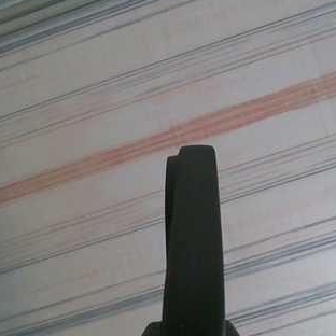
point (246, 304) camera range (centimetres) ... 63.6
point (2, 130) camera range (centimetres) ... 69.0
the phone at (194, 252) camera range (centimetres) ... 8.7
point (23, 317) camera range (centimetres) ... 67.0
